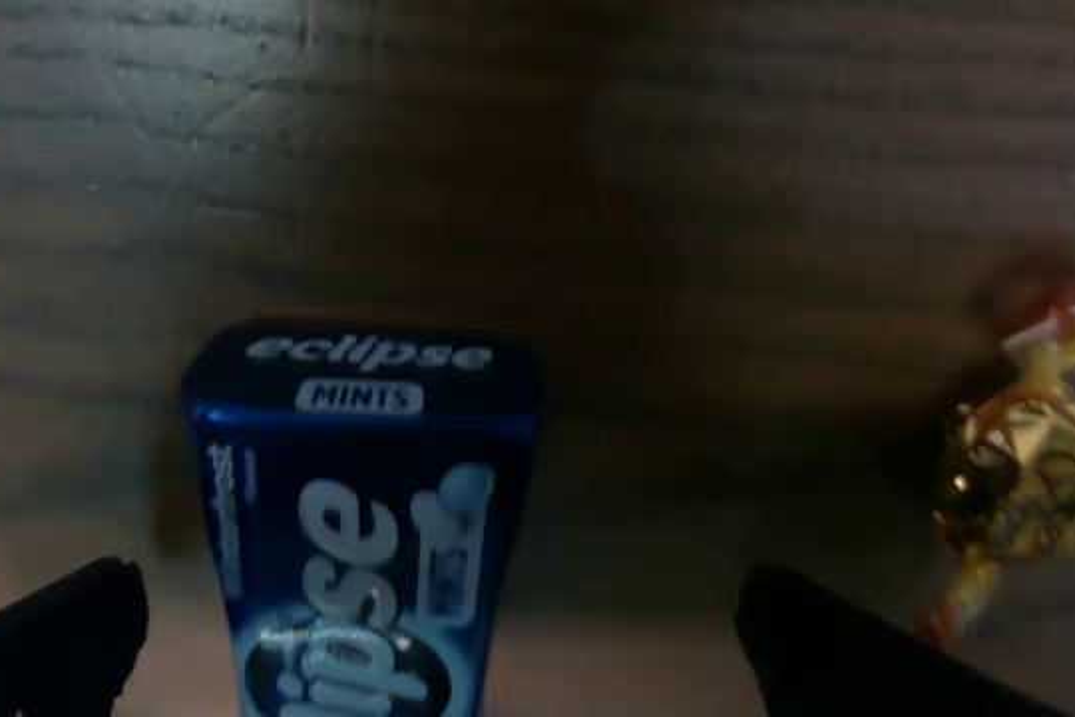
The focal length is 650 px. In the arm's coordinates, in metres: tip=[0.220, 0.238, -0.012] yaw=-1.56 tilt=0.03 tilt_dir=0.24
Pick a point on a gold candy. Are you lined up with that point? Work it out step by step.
Gold candy: pixel (1010, 478)
Going straight down, the gripper lands at: (450, 564)
Gap right in the image ≈ 0.069 m
Gap up in the image ≈ 0.024 m
Image right, in the arm's axes = (cos(yaw), sin(yaw)) = (cos(-1.56), sin(-1.56)) = (0.011, -1.000)
Image up, in the arm's axes = (-sin(yaw), cos(yaw)) = (1.000, 0.011)
Move = gap right * image right + gap up * image up = 0.069 * (0.011, -1.000) + 0.024 * (1.000, 0.011) = (0.025, -0.069) m
Target = tip + move = (0.220, 0.238) + (0.025, -0.069) = (0.245, 0.169) m
Length of the move = sqrt(0.025^2 + (-0.069)^2) = 0.073 m
Lined up (within 0.02 m)? 0.073 >= 0.02, so no
